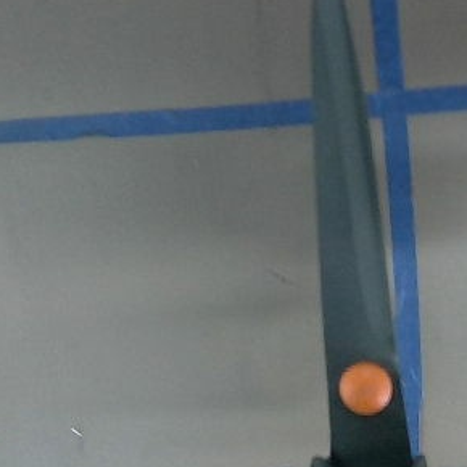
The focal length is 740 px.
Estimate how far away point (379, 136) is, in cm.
30.2
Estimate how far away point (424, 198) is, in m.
0.305
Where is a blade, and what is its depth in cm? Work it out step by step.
Location: (369, 443)
Edge pixels: (319, 234), (380, 226)
Span in pixels = sqrt((380 - 319)^2 + (234 - 226)^2) = 62 px
Actual span: about 1.3 cm
Depth = focal length * actual span / span in pixels = 740 * 1.3 / 62 = 15.5 cm
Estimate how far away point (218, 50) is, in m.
0.303
